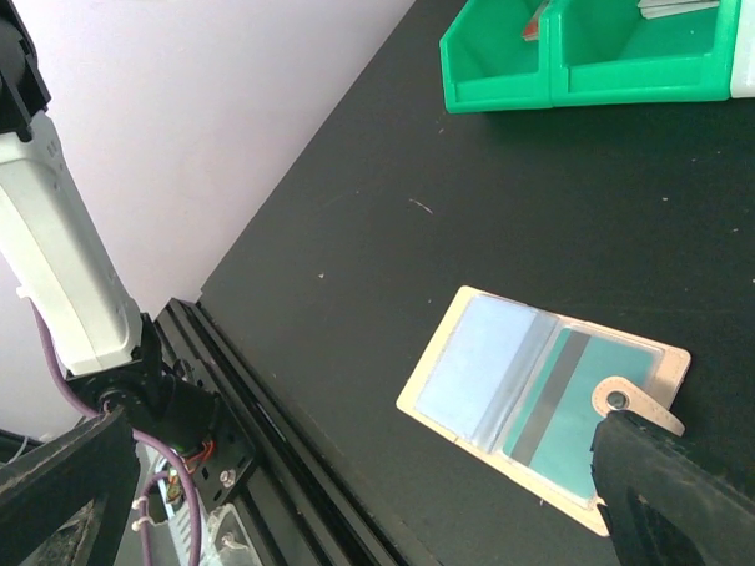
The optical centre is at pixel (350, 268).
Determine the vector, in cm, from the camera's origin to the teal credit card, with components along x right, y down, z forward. 11.3, 9.3, 27.3
